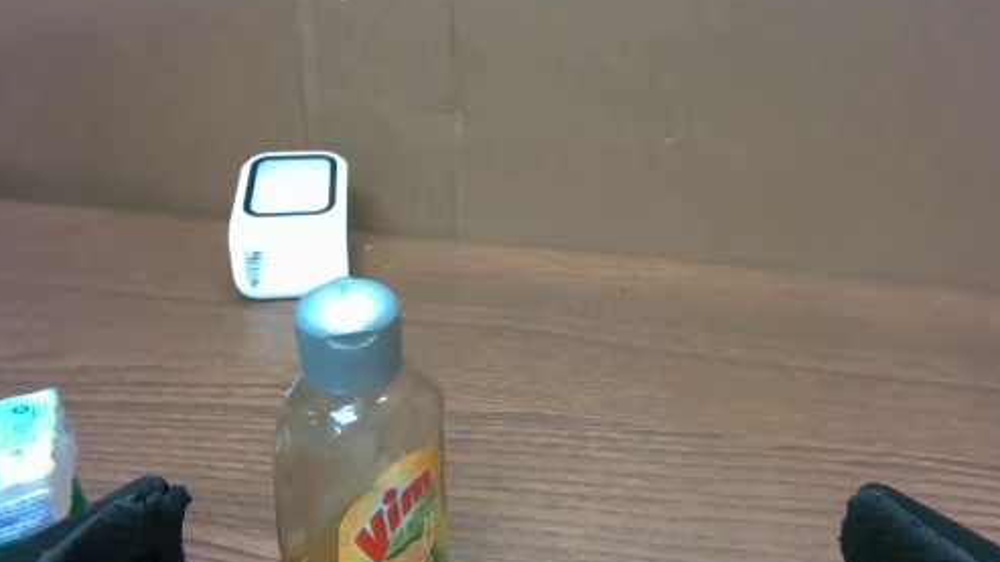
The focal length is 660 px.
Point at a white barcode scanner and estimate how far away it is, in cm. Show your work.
Pixel: (289, 201)
Endpoints: (229, 226), (345, 224)
Size in the image = √((345 - 229)² + (226 - 224)²) = 116 px
True size ≈ 8.8 cm
Distance from the camera = focal length · true size / size in the image = 660 · 8.8 / 116 = 50.1 cm
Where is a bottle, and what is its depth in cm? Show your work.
Pixel: (358, 449)
Endpoints: (277, 465), (443, 457)
Size in the image = √((443 - 277)² + (465 - 457)²) = 166 px
True size ≈ 5.3 cm
Distance from the camera = focal length · true size / size in the image = 660 · 5.3 / 166 = 21.1 cm
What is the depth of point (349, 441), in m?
0.20
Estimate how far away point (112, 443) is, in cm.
37.2
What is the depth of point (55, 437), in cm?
21.9
